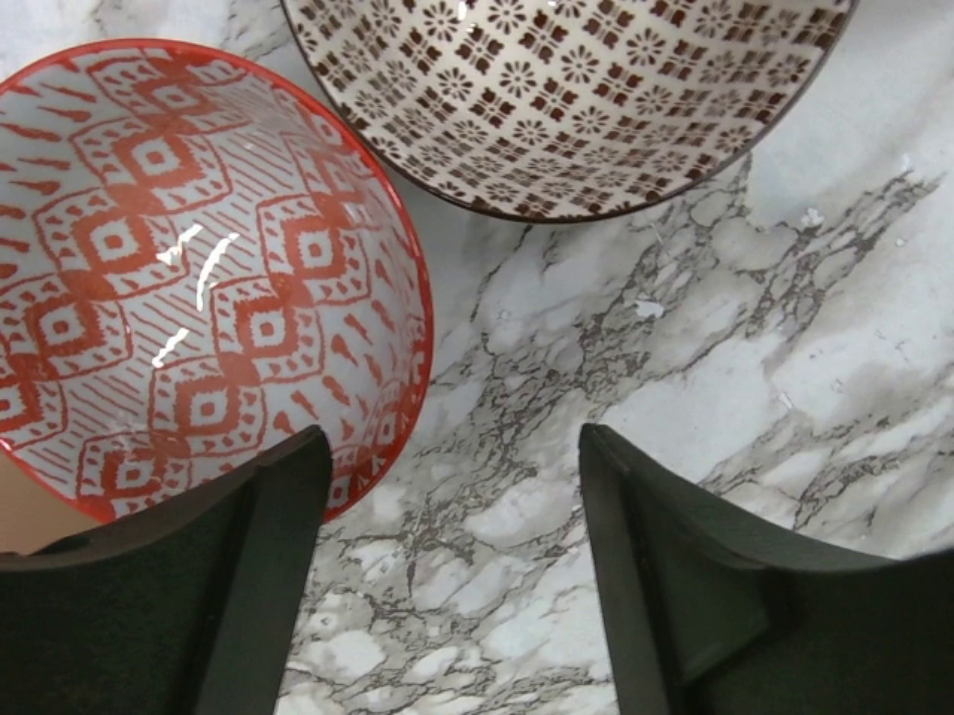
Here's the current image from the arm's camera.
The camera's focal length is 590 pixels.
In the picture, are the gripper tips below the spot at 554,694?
No.

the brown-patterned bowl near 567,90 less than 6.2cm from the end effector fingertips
No.

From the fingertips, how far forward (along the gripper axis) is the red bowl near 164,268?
5.3cm.

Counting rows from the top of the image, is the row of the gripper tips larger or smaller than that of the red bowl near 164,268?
Larger.

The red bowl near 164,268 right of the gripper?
No.

